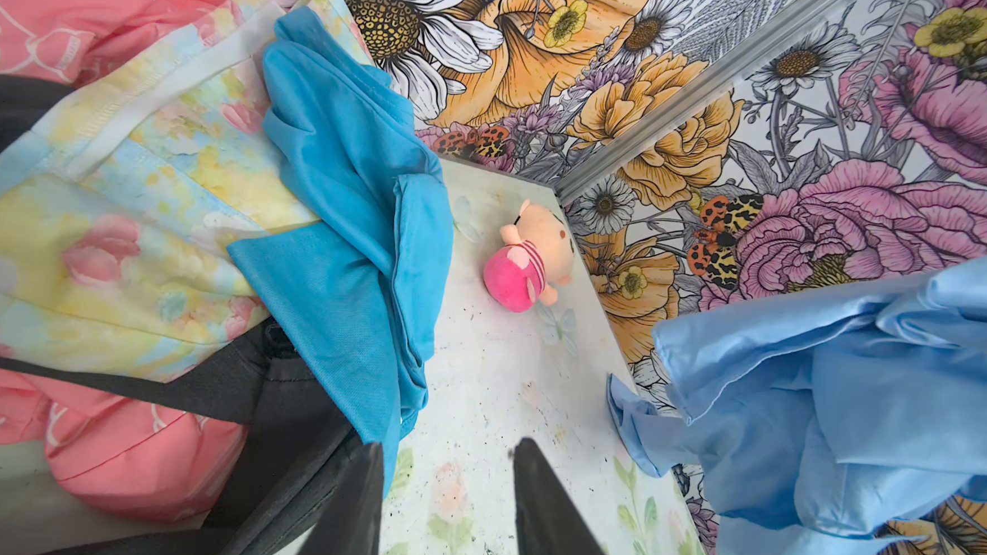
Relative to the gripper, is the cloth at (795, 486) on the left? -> No
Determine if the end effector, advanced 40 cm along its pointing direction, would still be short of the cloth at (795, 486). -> No
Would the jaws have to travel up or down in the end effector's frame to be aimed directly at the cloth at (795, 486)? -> Down
